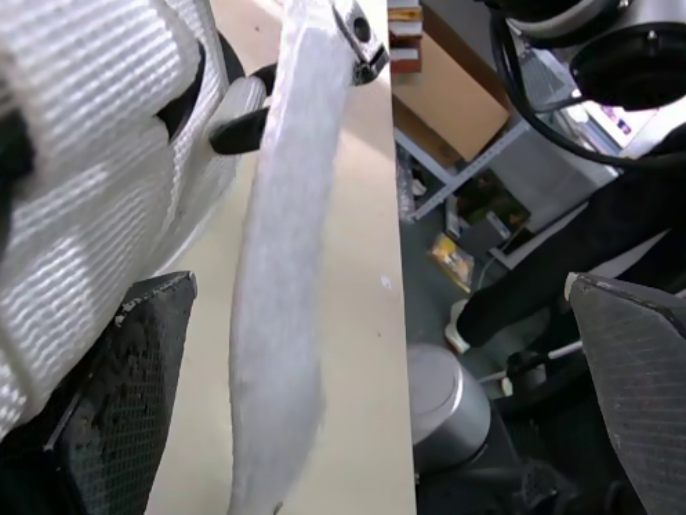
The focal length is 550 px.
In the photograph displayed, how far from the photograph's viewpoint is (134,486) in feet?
0.23

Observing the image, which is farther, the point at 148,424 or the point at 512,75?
the point at 512,75

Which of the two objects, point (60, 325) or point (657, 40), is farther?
point (657, 40)

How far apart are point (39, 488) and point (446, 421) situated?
0.32m

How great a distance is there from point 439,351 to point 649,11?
238mm

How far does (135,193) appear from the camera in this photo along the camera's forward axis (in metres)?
0.07

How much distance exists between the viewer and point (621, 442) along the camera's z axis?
8.4cm

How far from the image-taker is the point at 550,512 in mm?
278

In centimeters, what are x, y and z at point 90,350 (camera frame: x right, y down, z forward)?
(-2.9, 1.1, 6.2)

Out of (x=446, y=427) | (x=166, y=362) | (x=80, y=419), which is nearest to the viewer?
(x=80, y=419)

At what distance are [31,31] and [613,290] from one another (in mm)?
86

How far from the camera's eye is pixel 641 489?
3.08 inches

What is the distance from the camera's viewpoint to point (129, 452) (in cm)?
6.8

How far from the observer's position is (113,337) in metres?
0.07

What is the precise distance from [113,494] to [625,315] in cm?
7.5

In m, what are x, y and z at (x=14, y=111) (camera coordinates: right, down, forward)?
(-0.030, -0.014, 0.049)

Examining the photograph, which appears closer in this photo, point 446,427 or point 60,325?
point 60,325

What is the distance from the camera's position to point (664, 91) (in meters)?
0.25

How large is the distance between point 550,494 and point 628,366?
24.8 cm

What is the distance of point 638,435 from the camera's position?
7.9 cm

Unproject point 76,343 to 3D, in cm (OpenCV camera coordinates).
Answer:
(-3.0, 1.0, 6.0)

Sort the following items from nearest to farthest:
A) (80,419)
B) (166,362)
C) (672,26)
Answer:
(80,419)
(166,362)
(672,26)

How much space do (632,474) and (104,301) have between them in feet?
0.26
